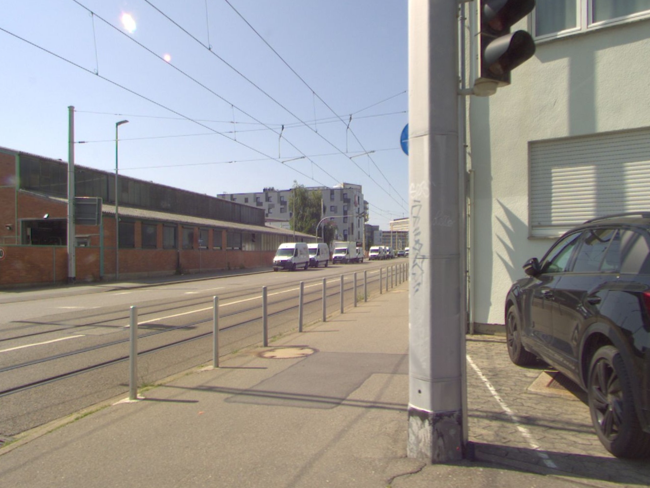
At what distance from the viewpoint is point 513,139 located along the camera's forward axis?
7.47m

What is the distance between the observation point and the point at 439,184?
3.10 metres

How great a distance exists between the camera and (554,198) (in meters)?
7.25

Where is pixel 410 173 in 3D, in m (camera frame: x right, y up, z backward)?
(0.55, 0.44, -3.17)

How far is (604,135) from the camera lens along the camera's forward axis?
6.89 m

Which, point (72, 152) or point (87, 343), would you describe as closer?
point (87, 343)

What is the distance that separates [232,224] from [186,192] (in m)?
5.79

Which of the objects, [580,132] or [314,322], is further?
[314,322]

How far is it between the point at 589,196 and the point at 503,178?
1193 mm

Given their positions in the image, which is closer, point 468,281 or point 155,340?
point 468,281

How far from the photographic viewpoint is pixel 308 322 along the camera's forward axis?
35.3ft

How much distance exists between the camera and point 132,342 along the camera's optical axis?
811 cm

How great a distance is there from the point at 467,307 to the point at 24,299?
66.9 feet

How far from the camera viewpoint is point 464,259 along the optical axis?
3.13m

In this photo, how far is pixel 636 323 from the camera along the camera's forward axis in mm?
2873

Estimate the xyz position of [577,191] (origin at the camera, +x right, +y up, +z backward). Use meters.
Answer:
(3.62, 0.72, -7.07)

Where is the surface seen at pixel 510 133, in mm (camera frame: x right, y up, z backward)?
(2819, 1623, -7486)

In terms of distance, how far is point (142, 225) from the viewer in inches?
1254

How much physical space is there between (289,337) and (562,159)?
16.7ft

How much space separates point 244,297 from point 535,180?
11.3 m

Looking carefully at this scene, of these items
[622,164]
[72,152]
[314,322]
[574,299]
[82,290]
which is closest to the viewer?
[574,299]

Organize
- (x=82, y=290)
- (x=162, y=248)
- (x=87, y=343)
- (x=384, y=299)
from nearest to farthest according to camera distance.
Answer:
(x=87, y=343) → (x=384, y=299) → (x=82, y=290) → (x=162, y=248)

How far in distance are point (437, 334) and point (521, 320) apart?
2573mm
